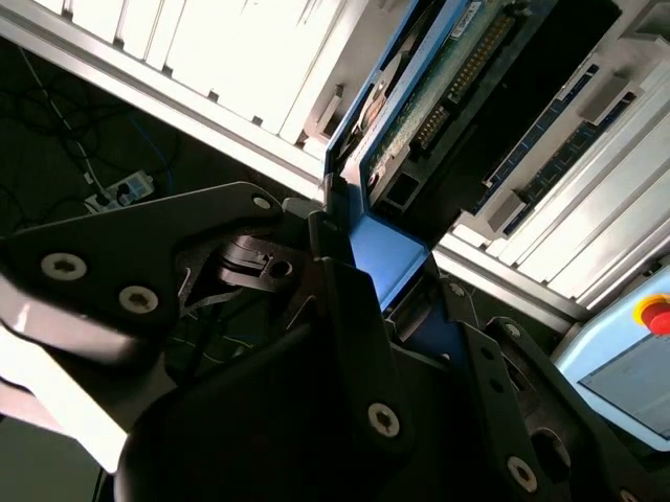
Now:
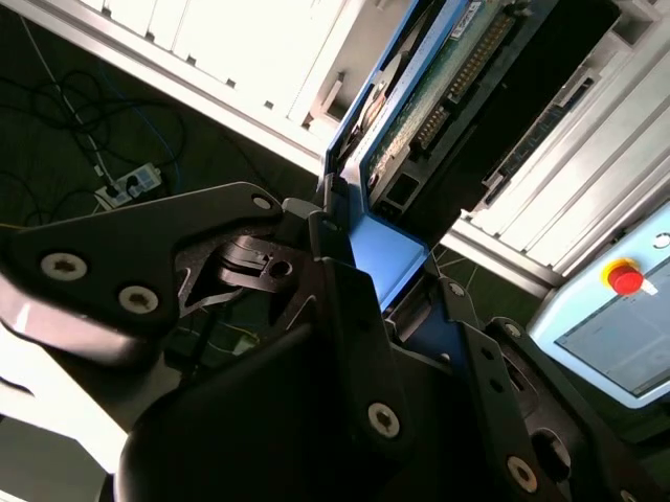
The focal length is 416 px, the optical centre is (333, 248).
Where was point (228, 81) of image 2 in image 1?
[210, 93]
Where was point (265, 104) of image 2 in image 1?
[253, 119]
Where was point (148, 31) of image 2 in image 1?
[116, 37]
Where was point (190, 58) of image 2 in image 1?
[165, 67]
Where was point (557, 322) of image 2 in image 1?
[581, 360]
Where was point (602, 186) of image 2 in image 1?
[633, 214]
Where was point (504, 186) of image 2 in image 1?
[526, 215]
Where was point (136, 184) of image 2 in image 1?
[127, 192]
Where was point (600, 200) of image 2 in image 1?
[631, 228]
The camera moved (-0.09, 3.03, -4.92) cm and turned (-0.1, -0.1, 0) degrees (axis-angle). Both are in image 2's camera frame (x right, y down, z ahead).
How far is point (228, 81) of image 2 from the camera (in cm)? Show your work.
Same point in image 1: (210, 93)
Lens distortion: small
With the camera's turn undone = (210, 93) rotated by (0.1, 0.1, 0) degrees = (211, 92)
Disparity in x = 211 - 228 = -17 px
Pixels from centre = 211 - 333 = -122 px
Depth = (focal length * move right - pixels from centre * move ahead) / disparity = (416 * (-0.09) - (-122) * (-4.92)) / (-17) = (-37.44 - 600.24) / (-17) = -637.68 / (-17) = 37.5 cm
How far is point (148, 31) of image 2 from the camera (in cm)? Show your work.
Same point in image 1: (116, 37)
Lens distortion: small
With the camera's turn undone = (116, 37) rotated by (0.1, 0.1, 0) degrees = (117, 36)
Disparity in x = 117 - 148 = -31 px
Pixels from centre = 117 - 333 = -216 px
Depth = (focal length * move right - pixels from centre * move ahead) / disparity = (416 * (-0.09) - (-216) * (-4.92)) / (-31) = (-37.44 - 1062.72) / (-31) = -1100.16 / (-31) = 35.5 cm
